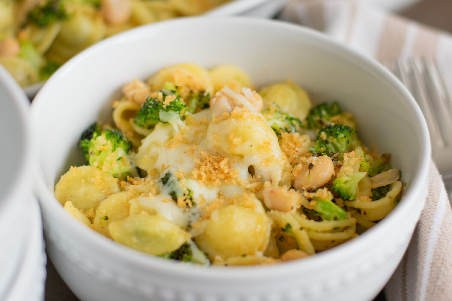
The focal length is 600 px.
- Please tell me the depth of the sliced onion @ (384, 178) as seen from the camera. (Unit: cm) A rough figure will do. Write numbers in words.
- Twenty-three centimetres
- The roasted broccoli floret @ (106, 149) width, in cm? A rough figure will do. Write numbers in words.
- Two centimetres
- Length of the cannellini bean @ (235, 100) (longest side), in cm? A rough figure will do. Write numbers in words.
- Two centimetres
